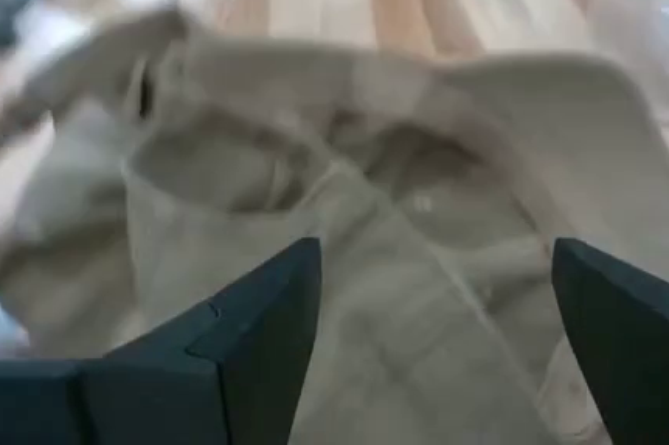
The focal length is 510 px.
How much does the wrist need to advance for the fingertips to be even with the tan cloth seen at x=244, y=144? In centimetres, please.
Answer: 12.4 cm
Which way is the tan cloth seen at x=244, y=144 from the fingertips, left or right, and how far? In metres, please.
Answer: left by 0.077 m
